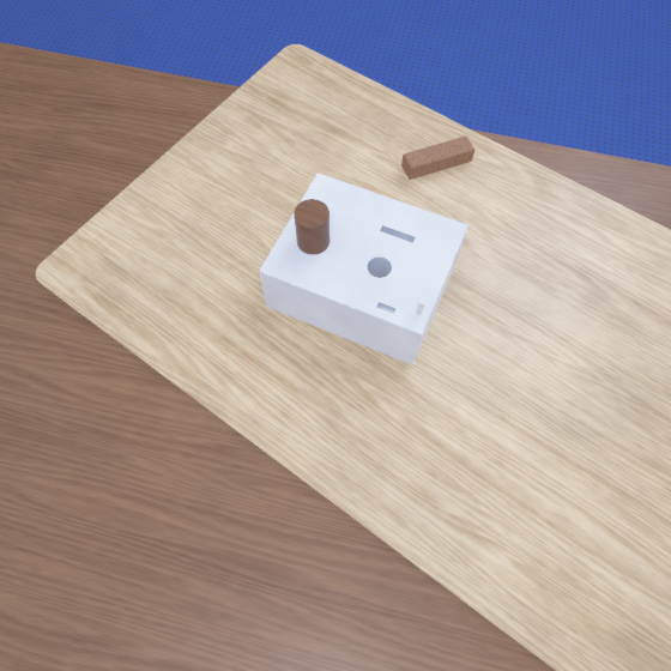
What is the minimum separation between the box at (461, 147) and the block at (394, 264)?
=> Roughly 6.4 centimetres
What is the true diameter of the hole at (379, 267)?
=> Roughly 1.7 centimetres
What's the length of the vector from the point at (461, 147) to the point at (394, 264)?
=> Roughly 15.8 centimetres
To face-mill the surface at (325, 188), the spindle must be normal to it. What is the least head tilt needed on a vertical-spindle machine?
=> Roughly 0°
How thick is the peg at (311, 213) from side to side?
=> Roughly 2.3 centimetres
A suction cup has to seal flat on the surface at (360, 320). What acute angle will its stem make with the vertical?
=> Roughly 90°
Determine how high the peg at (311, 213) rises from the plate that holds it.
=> Roughly 3.1 centimetres
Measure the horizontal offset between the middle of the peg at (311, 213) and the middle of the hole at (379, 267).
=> Roughly 5.1 centimetres
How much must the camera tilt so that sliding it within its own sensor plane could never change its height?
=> Roughly 26°
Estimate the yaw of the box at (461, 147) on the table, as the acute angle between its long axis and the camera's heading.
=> Roughly 70°
